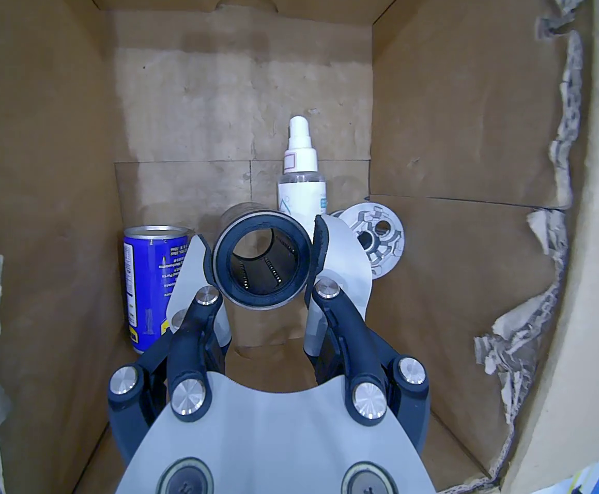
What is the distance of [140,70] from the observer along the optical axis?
17.6cm

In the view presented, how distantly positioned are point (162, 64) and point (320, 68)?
0.129m

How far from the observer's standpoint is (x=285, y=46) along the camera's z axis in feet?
0.637

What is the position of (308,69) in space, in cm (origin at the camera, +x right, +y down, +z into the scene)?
(0.5, -15.2, 20.4)

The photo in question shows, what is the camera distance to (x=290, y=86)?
20.4 centimetres

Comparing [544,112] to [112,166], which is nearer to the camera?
[544,112]

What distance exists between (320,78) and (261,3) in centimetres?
7.3

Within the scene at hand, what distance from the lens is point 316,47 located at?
200mm

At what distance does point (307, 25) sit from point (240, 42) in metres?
0.060

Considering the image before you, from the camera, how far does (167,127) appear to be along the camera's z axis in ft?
0.619

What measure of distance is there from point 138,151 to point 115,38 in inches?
3.50

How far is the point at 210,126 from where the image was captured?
0.195 meters

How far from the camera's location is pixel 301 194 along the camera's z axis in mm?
189

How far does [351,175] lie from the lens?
0.236 m

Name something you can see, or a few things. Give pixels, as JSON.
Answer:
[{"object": "hollow metal sleeve", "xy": [261, 302]}, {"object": "box", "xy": [462, 144]}]

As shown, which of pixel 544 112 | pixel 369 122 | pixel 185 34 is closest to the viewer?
pixel 544 112

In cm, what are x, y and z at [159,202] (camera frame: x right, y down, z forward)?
(-12.0, -3.6, 20.0)

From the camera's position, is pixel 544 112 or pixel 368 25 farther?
pixel 368 25
